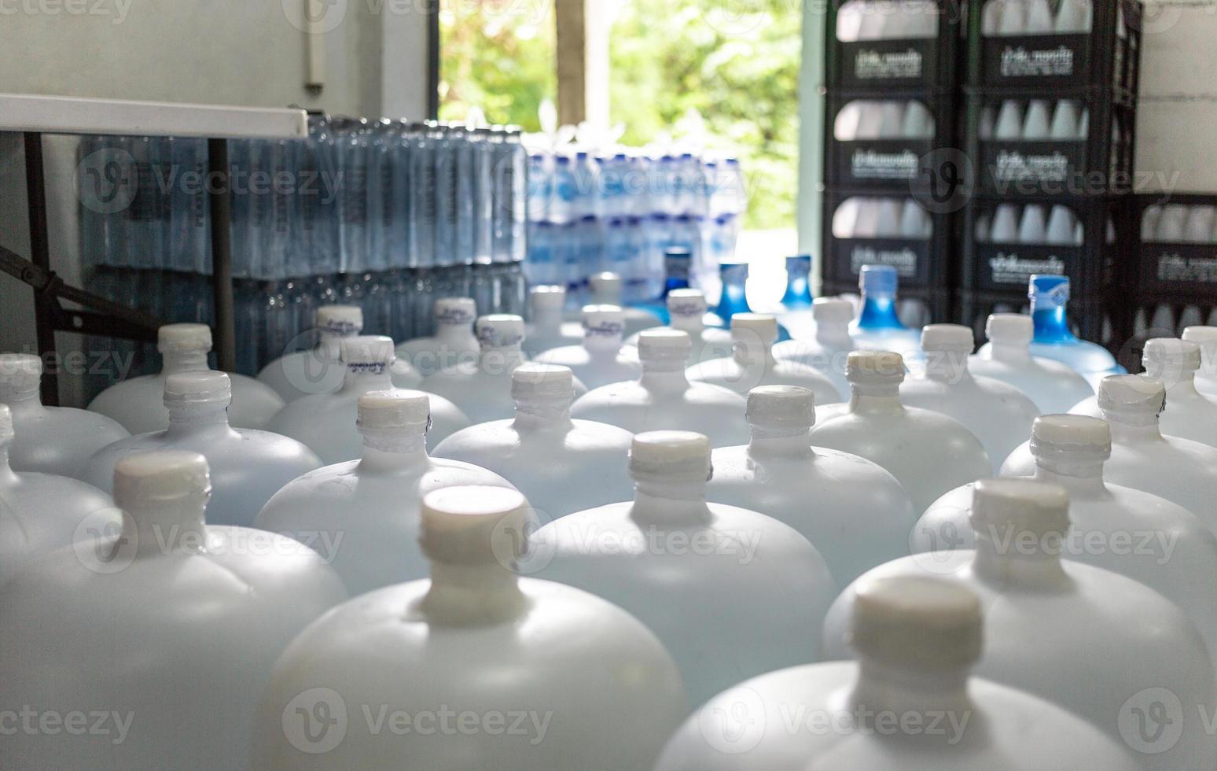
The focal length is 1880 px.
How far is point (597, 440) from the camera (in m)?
2.25
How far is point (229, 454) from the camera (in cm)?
221.0
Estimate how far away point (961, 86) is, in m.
4.20
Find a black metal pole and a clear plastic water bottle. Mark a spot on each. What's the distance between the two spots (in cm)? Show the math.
Black metal pole: pixel (44, 263), depth ≈ 304.3 cm
Clear plastic water bottle: pixel (320, 199), depth ≈ 320.7 cm
Offset across the image ≈ 43.9 cm
Depth offset = 320.7 - 304.3 = 16.4 cm
Distance = √(offset across the image² + depth offset²) = √(43.9² + 16.4²) = 46.9 cm
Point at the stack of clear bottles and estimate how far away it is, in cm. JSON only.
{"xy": [308, 228], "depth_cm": 318.5}
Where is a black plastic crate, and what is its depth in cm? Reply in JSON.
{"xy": [1057, 153], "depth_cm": 405.7}
